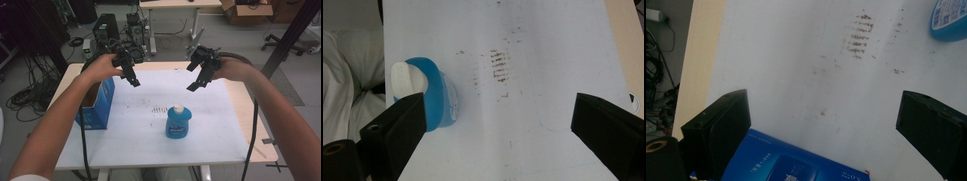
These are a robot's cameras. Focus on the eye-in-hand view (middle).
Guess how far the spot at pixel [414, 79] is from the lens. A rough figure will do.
6 inches
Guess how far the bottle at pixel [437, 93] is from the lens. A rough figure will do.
7 inches
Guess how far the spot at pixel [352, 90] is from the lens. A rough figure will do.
17 inches
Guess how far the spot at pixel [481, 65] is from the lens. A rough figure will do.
14 inches
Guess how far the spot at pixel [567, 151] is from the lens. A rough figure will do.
13 inches
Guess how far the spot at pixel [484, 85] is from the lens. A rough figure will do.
13 inches
